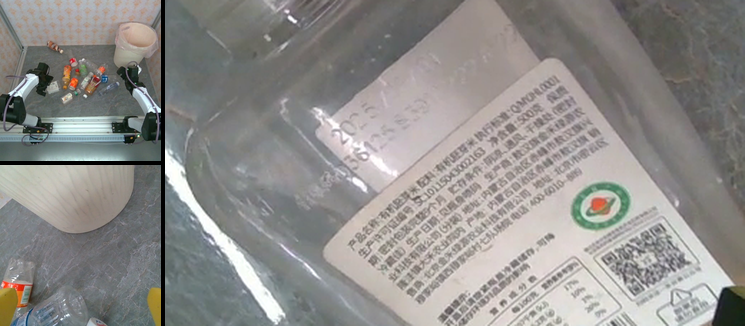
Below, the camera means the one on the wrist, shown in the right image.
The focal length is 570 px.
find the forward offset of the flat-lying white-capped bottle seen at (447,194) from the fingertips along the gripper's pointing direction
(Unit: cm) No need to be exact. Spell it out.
Two centimetres

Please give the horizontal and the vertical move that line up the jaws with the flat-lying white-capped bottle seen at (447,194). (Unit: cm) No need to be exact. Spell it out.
Zero centimetres right, one centimetre up

